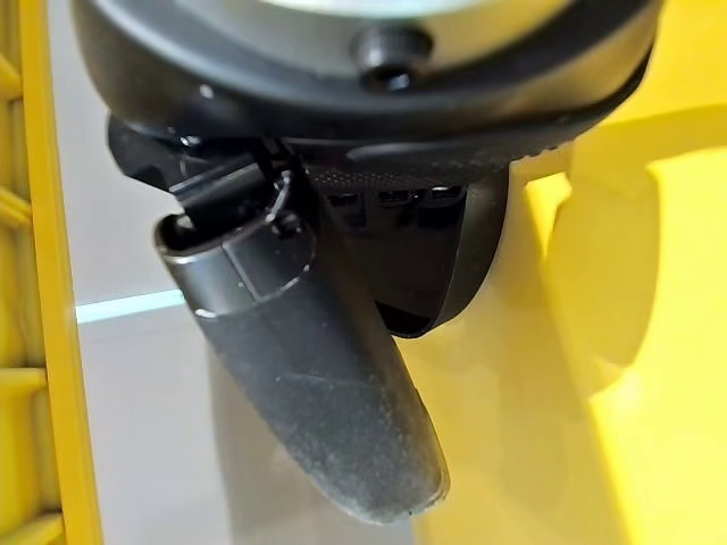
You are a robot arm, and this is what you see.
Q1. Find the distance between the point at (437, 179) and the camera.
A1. roughly 0.070 m

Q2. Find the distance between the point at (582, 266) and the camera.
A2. roughly 0.113 m

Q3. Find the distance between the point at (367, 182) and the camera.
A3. roughly 0.070 m

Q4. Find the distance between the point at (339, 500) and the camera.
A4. roughly 0.081 m

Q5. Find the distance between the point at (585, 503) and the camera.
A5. roughly 0.132 m

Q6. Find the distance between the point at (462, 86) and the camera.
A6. roughly 0.048 m

